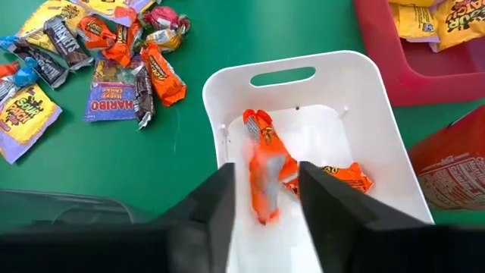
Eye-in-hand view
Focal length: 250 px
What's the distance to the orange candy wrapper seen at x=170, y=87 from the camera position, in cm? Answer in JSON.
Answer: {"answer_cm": 27.1}
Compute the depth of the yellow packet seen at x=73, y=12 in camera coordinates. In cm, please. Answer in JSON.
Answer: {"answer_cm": 33.8}
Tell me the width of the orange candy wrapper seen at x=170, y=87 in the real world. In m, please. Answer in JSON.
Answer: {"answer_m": 0.027}
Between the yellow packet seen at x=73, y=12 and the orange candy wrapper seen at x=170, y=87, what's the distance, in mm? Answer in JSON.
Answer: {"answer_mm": 207}
